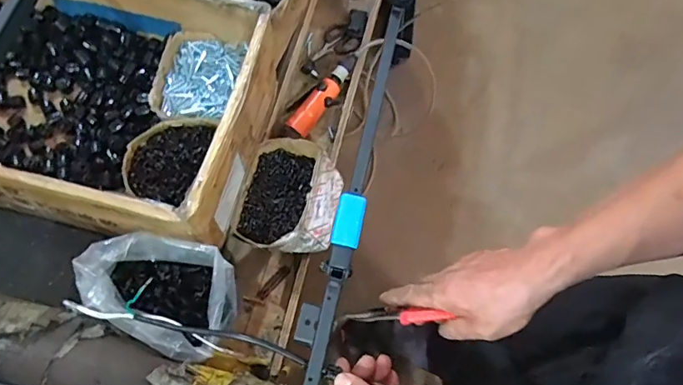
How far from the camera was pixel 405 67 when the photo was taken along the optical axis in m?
1.587

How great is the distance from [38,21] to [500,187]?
4.488 ft

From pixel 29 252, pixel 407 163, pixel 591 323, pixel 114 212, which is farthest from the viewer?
pixel 407 163

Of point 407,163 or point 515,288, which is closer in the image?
point 515,288

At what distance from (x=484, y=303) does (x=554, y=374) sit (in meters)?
0.152

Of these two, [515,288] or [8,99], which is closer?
[515,288]

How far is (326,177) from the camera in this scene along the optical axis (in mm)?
738

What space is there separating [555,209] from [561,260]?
4.483 ft

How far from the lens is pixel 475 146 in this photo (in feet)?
5.377

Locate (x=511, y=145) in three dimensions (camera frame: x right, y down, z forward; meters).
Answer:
(0.550, -0.152, 1.630)

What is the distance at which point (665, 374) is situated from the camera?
0.327m

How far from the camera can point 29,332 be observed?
509 millimetres

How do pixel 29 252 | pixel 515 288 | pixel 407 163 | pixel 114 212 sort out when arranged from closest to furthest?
pixel 515 288, pixel 114 212, pixel 29 252, pixel 407 163

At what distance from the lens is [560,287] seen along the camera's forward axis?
1.451 feet

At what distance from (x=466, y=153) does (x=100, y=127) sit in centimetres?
116.0

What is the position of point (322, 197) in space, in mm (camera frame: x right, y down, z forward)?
(-28, 8, 725)

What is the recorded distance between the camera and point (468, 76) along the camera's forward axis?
1.914 m

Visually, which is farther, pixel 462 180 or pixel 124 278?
pixel 462 180

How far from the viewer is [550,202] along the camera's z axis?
1.683m

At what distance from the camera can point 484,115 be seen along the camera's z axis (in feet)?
5.396

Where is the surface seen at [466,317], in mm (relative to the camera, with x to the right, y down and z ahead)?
(122, 123, 485)

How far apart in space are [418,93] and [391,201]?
1.276ft

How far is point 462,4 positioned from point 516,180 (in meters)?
0.625
